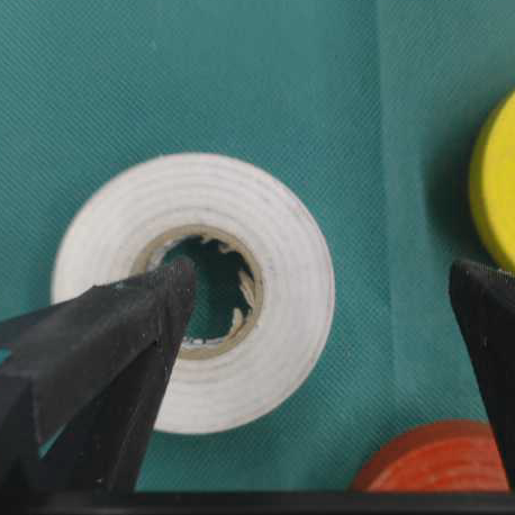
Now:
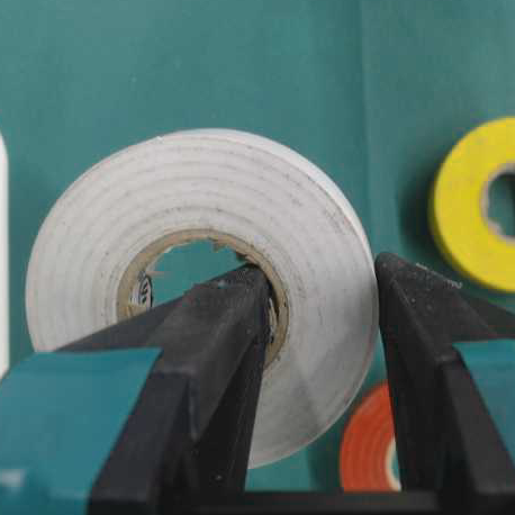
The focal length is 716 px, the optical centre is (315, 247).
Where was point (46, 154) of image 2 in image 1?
out of view
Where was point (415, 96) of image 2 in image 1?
[452, 16]
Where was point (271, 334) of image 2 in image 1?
moved
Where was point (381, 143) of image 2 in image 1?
[402, 86]
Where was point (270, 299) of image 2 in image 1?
moved
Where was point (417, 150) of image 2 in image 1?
[454, 96]
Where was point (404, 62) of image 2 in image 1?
out of view
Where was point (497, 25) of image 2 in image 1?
out of view
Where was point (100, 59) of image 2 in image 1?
out of view
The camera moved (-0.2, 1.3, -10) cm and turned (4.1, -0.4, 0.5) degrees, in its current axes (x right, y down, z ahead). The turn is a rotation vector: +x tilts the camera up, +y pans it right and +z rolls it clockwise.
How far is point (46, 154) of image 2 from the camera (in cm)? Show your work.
In image 1: out of view, so can't triangulate
Depth by eye ≈ 31.6 cm
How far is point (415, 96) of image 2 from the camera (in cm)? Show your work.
In image 1: (452, 16)
Lens distortion: small
Without the rotation = (452, 16) rotated by (-4.1, 0.4, -0.5) degrees = (453, 70)
Disparity in x = 453 - 415 = 38 px
Pixels from centre = 453 - 315 = 138 px
Depth = (focal length * move right - pixels from centre * move ahead) / disparity = (716 * (-0.2) - 138 * (-10)) / 38 = (-143.2 - (-1380)) / 38 = 1236.8 / 38 = 32.5 cm
